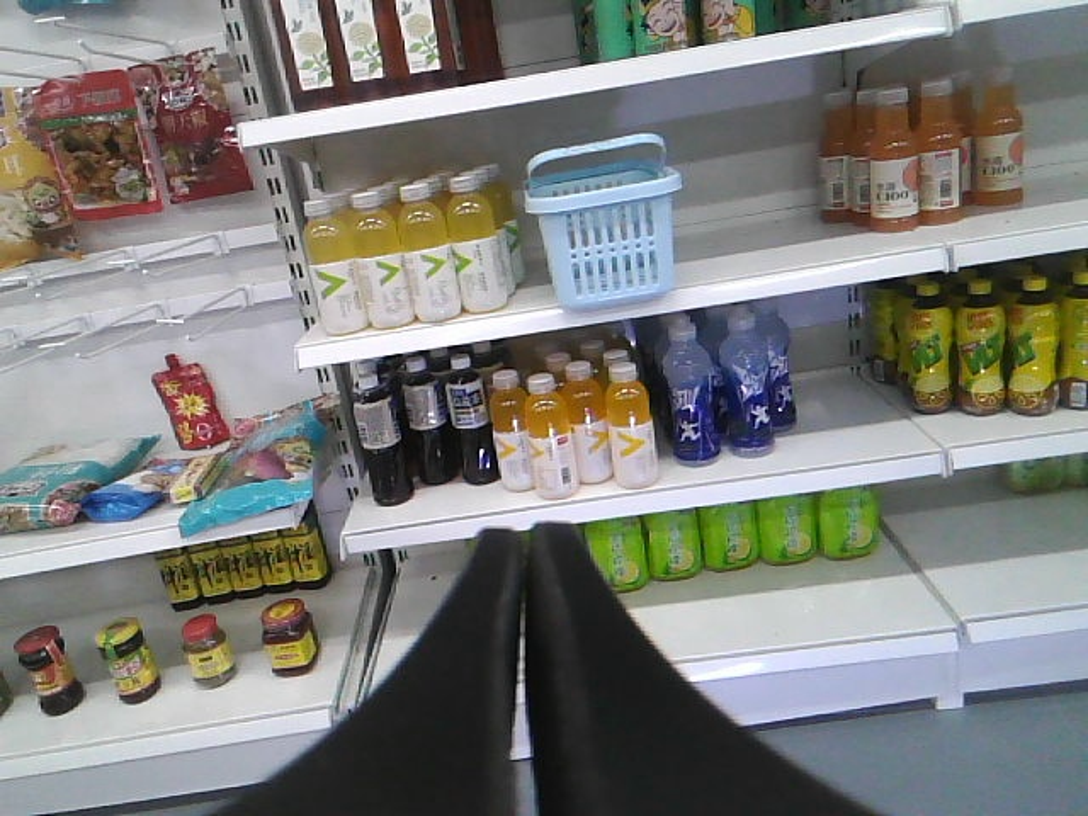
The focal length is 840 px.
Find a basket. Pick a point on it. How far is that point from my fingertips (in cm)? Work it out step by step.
Where the fingertips would meet: at (524, 581), depth ≈ 12.0 cm
Basket: at (606, 213), depth ≈ 103.6 cm
Forward = object depth − fingertip depth = 103.6 − 12.0 = 91.6 cm
Right of the fingertips ≈ 10.3 cm
Down from the fingertips ≈ -22.5 cm
Total distance = √(forward² + right² + down²) = √(91.6² + 10.3² + (-22.5)²) = 94.9 cm
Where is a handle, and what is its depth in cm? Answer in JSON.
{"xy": [633, 140], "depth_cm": 102.0}
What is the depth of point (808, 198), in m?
1.424
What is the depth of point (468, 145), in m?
1.403
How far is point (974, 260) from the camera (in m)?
1.107
